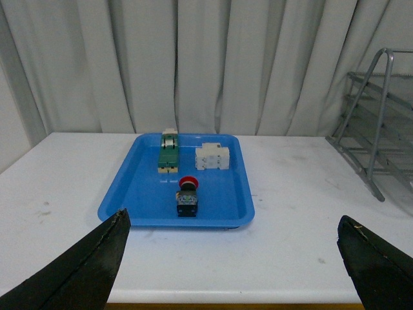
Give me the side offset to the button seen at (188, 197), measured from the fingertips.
Left: 4.0 cm
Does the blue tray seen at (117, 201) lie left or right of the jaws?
Left
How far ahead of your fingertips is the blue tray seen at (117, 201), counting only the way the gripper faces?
29.5 cm
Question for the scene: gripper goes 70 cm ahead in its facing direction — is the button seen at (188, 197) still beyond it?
No
